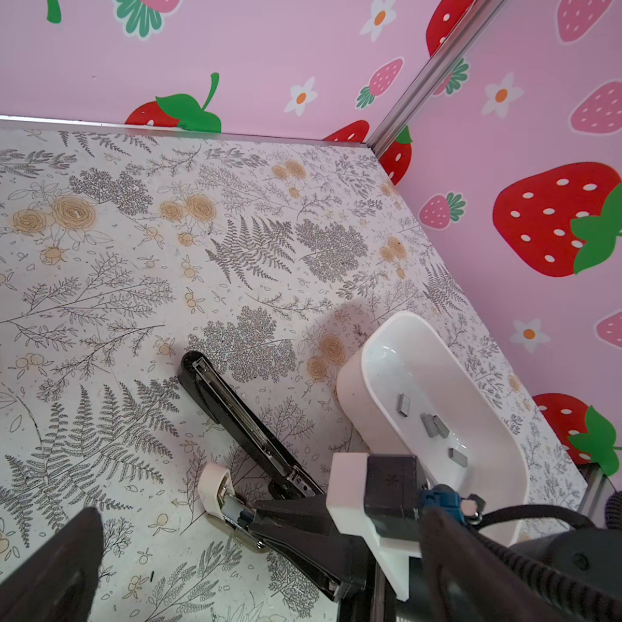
Which sits closer to the frame's right border: the staples located at <434, 425> or the black stapler located at <234, 414>?
Answer: the staples
If you scanned the image starting at its right edge, which would you reach last, the staples located at <434, 425> or the black stapler located at <234, 414>?
Answer: the black stapler
Pulled directly away from the camera, would the black stapler located at <234, 414> lead the way ahead of the staples located at <434, 425>?
Answer: no
A helper must lay a rope straight from the camera to one object. Which requires the shortest rope, the black stapler located at <234, 414> or the staples located at <434, 425>?
Answer: the black stapler
